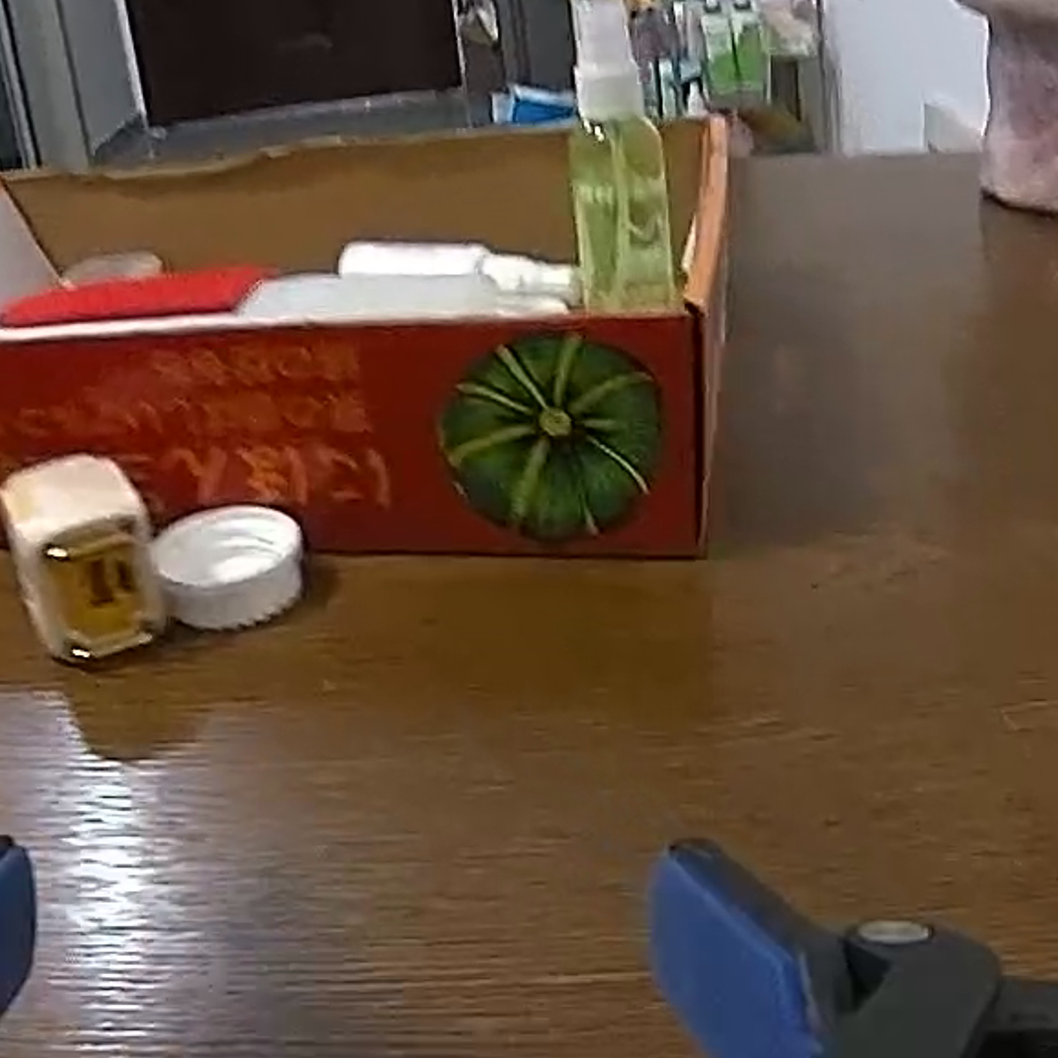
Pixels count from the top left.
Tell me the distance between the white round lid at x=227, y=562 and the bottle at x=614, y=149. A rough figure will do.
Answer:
20 cm
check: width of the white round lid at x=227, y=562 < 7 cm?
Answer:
yes
